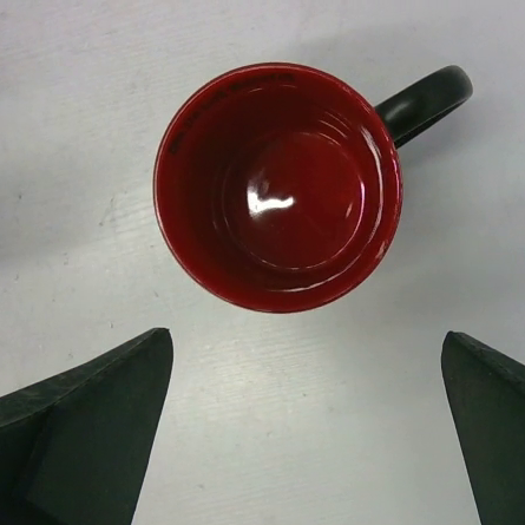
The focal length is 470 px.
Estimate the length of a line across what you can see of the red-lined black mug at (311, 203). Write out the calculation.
Actual size ≈ 9.7 cm
Edges: (309, 308), (314, 69)
Size in the image = √((314 - 309)² + (308 - 69)²) = 239 px
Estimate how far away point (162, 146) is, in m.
0.189
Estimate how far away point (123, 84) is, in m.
0.294
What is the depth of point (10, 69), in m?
0.295
